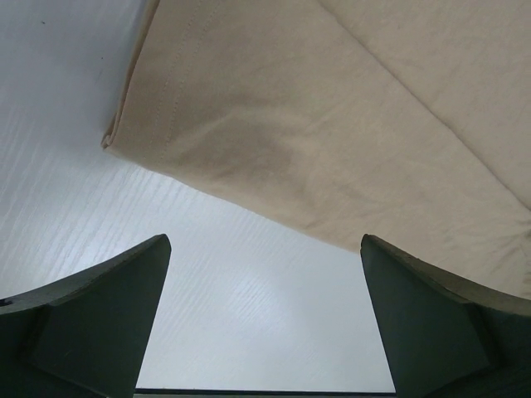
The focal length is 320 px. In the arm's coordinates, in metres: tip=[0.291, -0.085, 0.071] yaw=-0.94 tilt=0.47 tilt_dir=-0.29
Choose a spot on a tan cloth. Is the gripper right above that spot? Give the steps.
Tan cloth: at (257, 101)
Going straight down, the gripper lands at: (223, 185)
Gap right in the image ≈ 0.023 m
Gap up in the image ≈ 0.047 m
Image right, in the arm's axes = (cos(yaw), sin(yaw)) = (cos(-0.94), sin(-0.94)) = (0.590, -0.808)
Image up, in the arm's axes = (-sin(yaw), cos(yaw)) = (0.808, 0.590)
Move = gap right × image right + gap up × image up = 0.023 × (0.590, -0.808) + 0.047 × (0.808, 0.590) = (0.052, 0.009) m
Goal = tip + move = (0.291, -0.085) + (0.052, 0.009) = (0.343, -0.076) m
Distance to move = √(0.052² + 0.009²) = 0.053 m
Lined up (within 0.02 m)? 0.053 ≥ 0.02, so no
